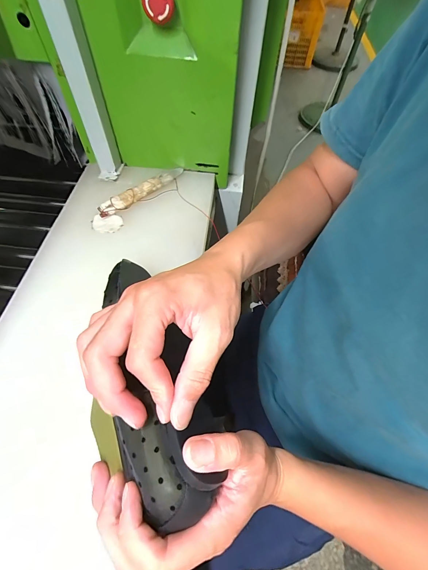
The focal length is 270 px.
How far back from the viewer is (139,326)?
0.604 ft

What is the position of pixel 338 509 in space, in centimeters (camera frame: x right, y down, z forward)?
(11.2, 20.3, 24.6)

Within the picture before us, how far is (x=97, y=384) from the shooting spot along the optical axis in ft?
0.602

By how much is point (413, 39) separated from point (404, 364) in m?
0.261

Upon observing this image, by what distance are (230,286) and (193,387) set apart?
0.273 feet

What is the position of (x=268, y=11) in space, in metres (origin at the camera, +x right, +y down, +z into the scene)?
(0.070, -0.353, 0.354)

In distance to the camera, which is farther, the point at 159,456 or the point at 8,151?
the point at 8,151

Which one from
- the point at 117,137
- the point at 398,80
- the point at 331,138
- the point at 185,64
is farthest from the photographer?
the point at 117,137

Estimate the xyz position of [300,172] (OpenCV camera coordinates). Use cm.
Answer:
(11.5, -15.1, 36.7)

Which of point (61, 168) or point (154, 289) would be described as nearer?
point (154, 289)

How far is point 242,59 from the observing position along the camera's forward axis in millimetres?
366

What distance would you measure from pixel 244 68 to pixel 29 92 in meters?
0.347

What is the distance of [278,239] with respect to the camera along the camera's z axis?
297mm

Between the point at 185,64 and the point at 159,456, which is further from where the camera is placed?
the point at 185,64

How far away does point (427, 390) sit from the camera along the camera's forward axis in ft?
0.678

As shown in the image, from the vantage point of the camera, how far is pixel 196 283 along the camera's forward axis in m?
0.205

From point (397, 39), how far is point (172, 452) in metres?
0.375

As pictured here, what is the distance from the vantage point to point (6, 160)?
535mm

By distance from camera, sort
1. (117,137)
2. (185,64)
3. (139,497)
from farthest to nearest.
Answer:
(117,137), (185,64), (139,497)

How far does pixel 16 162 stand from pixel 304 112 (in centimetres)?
197.6

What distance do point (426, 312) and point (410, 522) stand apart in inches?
7.66

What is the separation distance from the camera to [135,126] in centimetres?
45.1

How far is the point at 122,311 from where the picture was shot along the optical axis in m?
0.202
